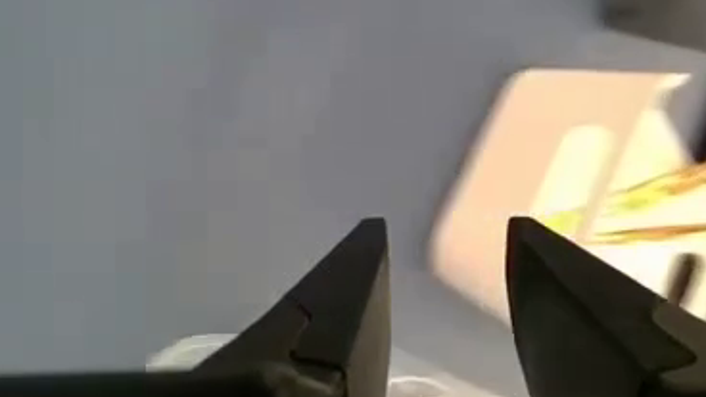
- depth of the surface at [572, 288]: 79mm
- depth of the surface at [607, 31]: 375mm
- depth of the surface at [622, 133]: 262mm
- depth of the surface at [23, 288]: 193mm
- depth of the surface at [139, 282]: 217mm
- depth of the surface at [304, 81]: 238mm
